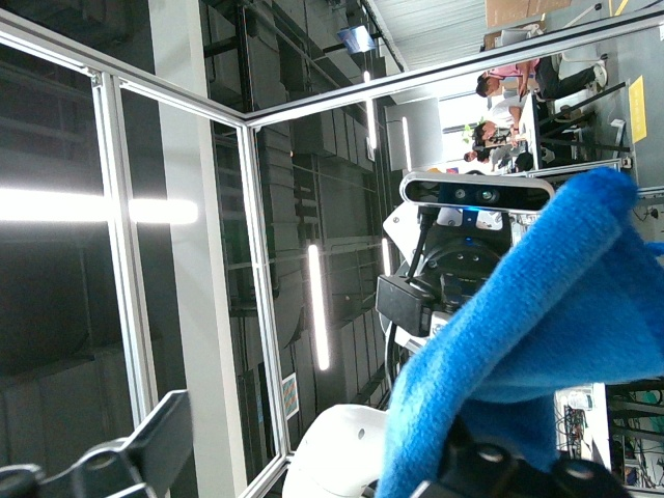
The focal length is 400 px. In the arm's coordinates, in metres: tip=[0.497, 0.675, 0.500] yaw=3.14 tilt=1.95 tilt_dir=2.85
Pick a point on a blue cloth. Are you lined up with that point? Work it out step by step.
Blue cloth: pixel (568, 311)
Spot straight below the gripper: (545, 413)
Gap right in the image ≈ -0.030 m, after correcting for the viewing angle (in raw pixels, the point is right of the landing spot)
Gap up in the image ≈ -0.033 m, after correcting for the viewing angle (in raw pixels, the point is above the landing spot)
Image right, in the arm's axes = (cos(yaw), sin(yaw)) = (cos(3.14), sin(3.14)) = (-1.000, 0.002)
Image up, in the arm's axes = (-sin(yaw), cos(yaw)) = (-0.002, -1.000)
Move = gap right × image right + gap up × image up = -0.030 × (-1.000, 0.002) + (-0.033) × (-0.002, -1.000) = (0.030, 0.033) m
New position = tip + move = (0.497, 0.675) + (0.030, 0.033) = (0.527, 0.708) m
Length of the move = √(0.030² + 0.033²) = 0.045 m
Lined up (within 0.02 m)? 0.045 ≥ 0.02, so no
